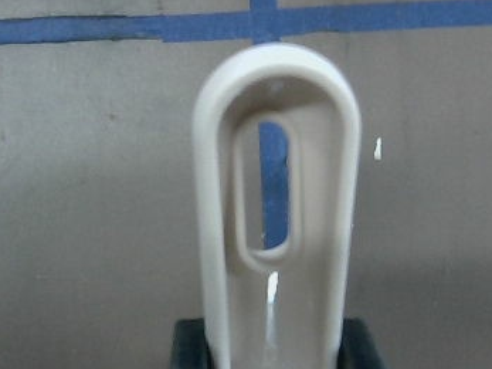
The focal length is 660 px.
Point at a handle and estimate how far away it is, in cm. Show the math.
Location: (272, 300)
Edge pixels: (203, 287), (343, 287)
Size in pixels = 343 - 203 = 140 px
Physical size ≈ 3.1 cm
Depth = focal length · physical size / size in pixels = 660 · 3.1 / 140 = 14.6 cm
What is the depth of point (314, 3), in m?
0.24
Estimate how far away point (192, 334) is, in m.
0.14
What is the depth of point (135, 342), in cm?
24.5
